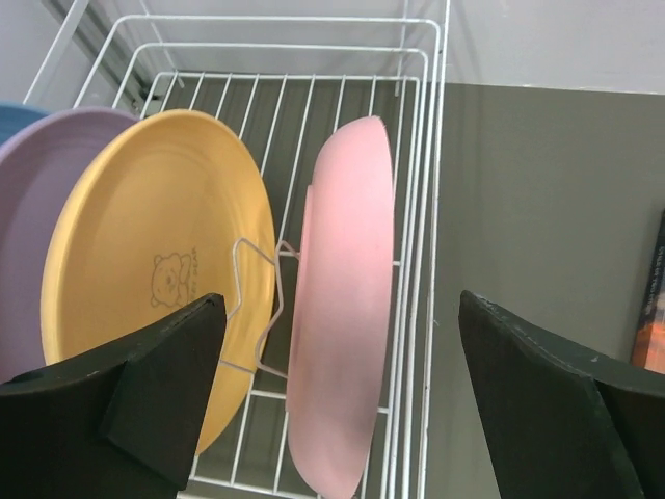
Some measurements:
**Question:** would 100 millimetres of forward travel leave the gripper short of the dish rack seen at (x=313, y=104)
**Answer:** Yes

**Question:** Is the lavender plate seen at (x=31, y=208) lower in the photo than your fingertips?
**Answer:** No

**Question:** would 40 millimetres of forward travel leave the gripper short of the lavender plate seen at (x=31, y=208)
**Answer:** Yes

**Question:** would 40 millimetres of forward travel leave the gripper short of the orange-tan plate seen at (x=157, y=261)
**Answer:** Yes

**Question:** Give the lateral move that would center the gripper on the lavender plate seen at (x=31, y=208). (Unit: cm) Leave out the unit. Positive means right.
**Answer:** -16.0

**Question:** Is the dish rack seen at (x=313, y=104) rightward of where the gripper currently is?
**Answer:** No

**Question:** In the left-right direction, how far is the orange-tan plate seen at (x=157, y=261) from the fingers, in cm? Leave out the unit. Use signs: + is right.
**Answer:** -10.5

